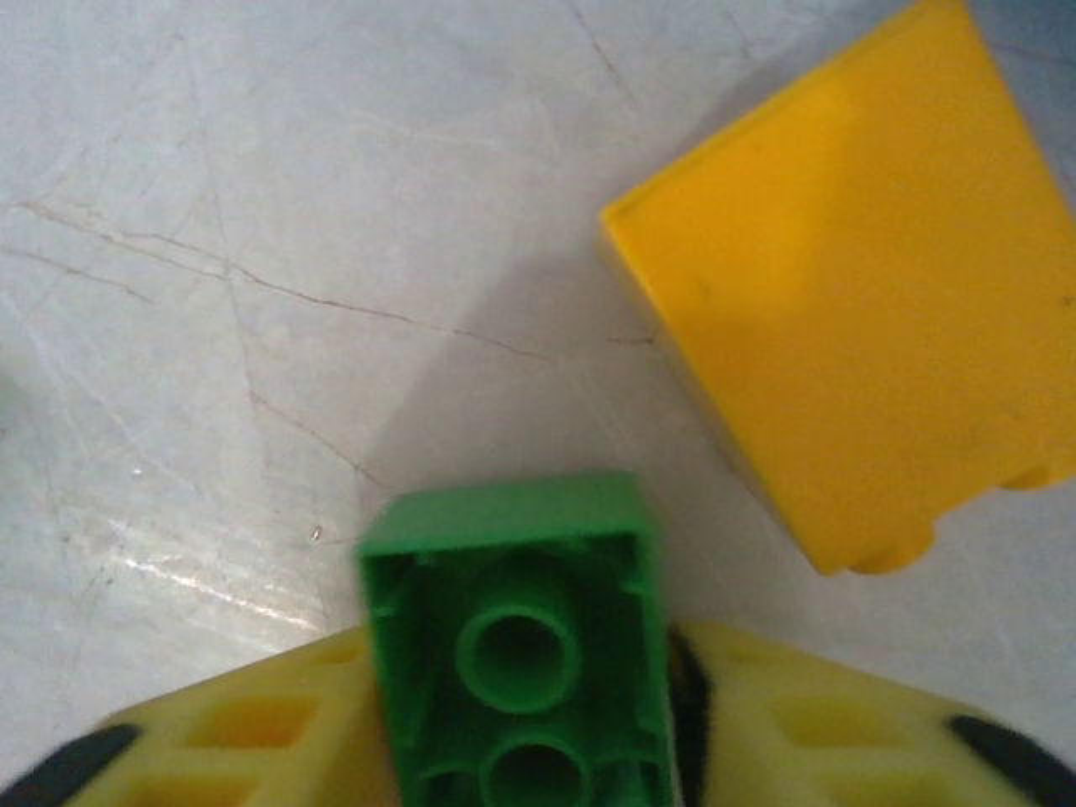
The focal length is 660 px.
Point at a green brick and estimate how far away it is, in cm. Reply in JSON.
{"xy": [513, 592], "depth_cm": 7.3}
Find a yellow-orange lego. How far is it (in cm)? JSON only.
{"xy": [853, 264], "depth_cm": 5.3}
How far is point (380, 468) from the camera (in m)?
0.092
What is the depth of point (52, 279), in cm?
9.0
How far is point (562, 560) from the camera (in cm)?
8.1
